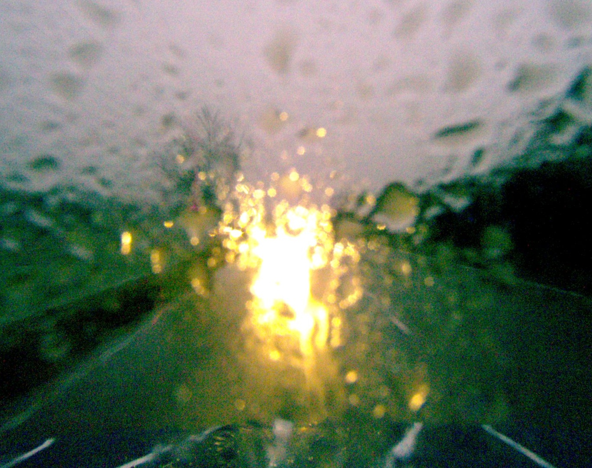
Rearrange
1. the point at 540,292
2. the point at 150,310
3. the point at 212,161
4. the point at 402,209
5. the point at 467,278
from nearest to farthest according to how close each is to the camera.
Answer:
1. the point at 150,310
2. the point at 540,292
3. the point at 467,278
4. the point at 212,161
5. the point at 402,209

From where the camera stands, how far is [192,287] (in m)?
10.7

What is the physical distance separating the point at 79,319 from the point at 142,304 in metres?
1.37

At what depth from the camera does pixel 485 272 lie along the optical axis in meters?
11.8

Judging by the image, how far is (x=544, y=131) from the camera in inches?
670

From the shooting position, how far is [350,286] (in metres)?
9.99

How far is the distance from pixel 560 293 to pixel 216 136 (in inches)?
1049

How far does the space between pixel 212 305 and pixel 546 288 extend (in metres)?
7.45

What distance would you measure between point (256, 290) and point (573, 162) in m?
12.8

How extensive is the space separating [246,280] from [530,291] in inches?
280

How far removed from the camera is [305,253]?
20140mm

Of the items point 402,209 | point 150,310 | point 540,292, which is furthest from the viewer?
point 402,209

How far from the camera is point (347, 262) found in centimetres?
1578

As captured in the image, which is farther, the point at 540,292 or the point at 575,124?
the point at 575,124

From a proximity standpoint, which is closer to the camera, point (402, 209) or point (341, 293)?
point (341, 293)

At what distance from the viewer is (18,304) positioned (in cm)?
2517

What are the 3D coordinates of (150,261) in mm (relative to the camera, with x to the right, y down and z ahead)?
(-19127, 3494, 50913)

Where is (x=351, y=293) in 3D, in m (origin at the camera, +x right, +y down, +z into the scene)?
(1.22, 1.34, 8.94)

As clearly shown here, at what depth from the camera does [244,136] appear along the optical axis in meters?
34.1

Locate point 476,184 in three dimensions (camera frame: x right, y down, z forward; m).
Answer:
(11.85, -3.26, 26.24)

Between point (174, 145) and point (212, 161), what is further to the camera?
point (212, 161)

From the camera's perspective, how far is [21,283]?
35.0m

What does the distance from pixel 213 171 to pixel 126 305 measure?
25.5 meters
